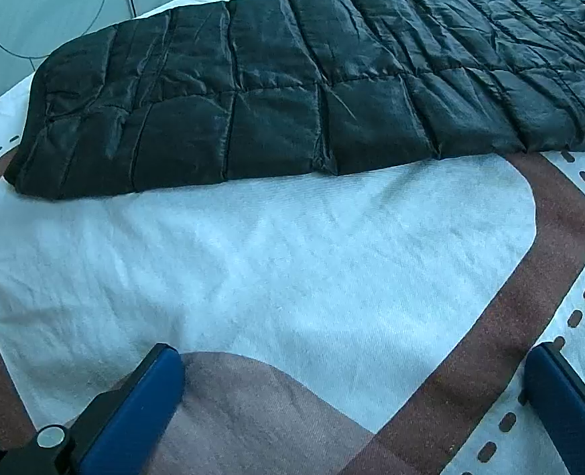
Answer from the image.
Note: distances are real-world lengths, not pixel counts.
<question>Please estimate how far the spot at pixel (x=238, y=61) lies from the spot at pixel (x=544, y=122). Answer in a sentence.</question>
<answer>The Euclidean distance from the spot at pixel (x=238, y=61) to the spot at pixel (x=544, y=122) measures 133 millimeters.</answer>
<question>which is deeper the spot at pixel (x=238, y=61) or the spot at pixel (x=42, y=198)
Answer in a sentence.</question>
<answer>Between the spot at pixel (x=238, y=61) and the spot at pixel (x=42, y=198), the object deeper in the scene is the spot at pixel (x=238, y=61).</answer>
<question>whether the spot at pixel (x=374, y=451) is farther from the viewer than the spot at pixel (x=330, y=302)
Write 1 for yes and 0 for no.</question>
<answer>0</answer>
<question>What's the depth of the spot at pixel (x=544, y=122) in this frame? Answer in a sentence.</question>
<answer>From the look of it, the spot at pixel (x=544, y=122) is 128 millimeters from the camera.</answer>
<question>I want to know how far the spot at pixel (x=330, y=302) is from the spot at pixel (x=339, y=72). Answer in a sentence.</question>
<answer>From the spot at pixel (x=330, y=302) to the spot at pixel (x=339, y=72) it is 101 millimeters.</answer>
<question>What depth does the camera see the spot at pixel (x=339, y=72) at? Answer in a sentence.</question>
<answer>In camera coordinates, the spot at pixel (x=339, y=72) has a depth of 162 millimeters.</answer>
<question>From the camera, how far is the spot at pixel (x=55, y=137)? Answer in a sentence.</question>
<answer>The range from the camera to the spot at pixel (x=55, y=137) is 158 millimeters.</answer>
